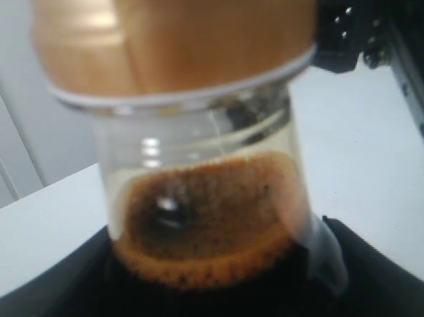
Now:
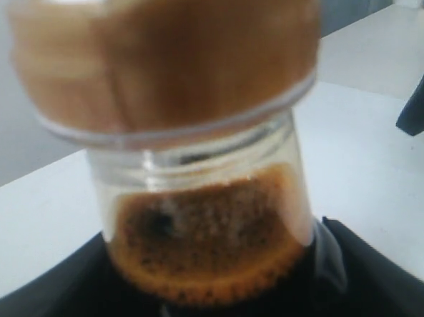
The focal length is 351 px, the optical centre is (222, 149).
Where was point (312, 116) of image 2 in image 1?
[375, 96]
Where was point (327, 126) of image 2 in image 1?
[393, 107]
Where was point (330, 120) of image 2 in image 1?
[397, 100]
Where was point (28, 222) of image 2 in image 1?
[85, 205]
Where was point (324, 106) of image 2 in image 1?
[389, 86]
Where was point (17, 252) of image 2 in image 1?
[75, 234]
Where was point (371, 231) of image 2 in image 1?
out of view
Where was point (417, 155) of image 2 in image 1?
out of view
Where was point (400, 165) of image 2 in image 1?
out of view
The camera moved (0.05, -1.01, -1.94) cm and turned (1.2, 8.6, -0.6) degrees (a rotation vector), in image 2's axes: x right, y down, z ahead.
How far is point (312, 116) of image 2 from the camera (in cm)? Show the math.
In image 1: (375, 96)
Lens distortion: small
Corrected for the turn = (375, 96) rotated by (-1.2, -8.6, 0.6) degrees = (316, 107)
Disparity in y = 107 - 116 = -9 px, too small to triangulate
Depth ≈ 59.4 cm
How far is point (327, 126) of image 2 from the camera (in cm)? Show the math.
In image 1: (393, 107)
Lens distortion: small
Corrected for the turn = (393, 107) rotated by (-1.2, -8.6, 0.6) degrees = (332, 118)
Disparity in y = 118 - 126 = -8 px, too small to triangulate
Depth ≈ 55.8 cm
